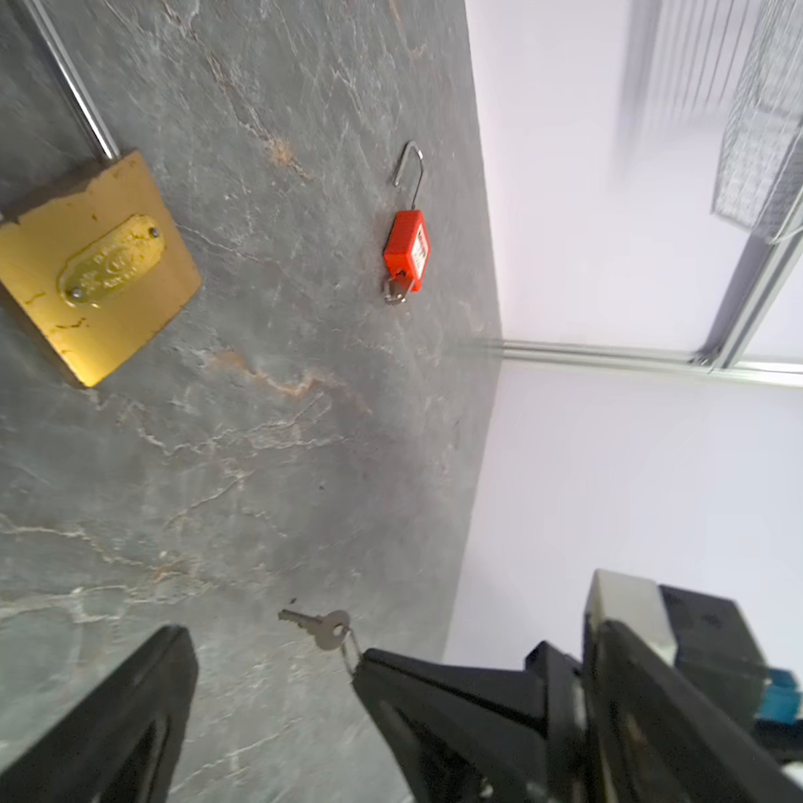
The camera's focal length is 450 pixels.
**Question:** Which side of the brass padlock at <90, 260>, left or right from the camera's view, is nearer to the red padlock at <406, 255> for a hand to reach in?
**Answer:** Right.

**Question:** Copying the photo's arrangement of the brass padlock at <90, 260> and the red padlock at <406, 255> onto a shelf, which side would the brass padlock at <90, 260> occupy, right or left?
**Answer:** Left.

